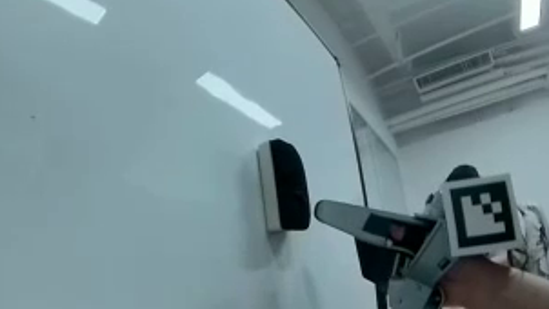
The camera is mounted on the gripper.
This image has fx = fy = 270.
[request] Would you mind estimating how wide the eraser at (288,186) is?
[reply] About 0.052 metres, judging by the image.
